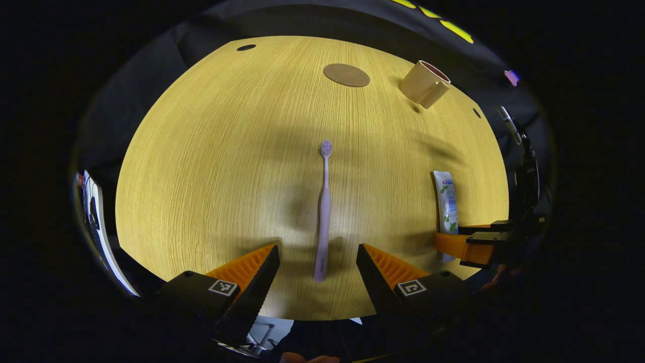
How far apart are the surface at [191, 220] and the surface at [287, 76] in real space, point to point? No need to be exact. 26 cm
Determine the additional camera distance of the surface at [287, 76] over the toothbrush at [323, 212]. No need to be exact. 4 cm
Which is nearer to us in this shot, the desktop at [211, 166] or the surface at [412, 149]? the desktop at [211, 166]
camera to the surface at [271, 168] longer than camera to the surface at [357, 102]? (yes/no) no
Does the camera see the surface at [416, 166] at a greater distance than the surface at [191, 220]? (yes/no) yes
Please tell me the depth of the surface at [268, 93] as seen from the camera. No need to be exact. 18 cm
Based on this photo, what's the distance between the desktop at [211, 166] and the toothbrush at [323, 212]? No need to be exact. 13 cm
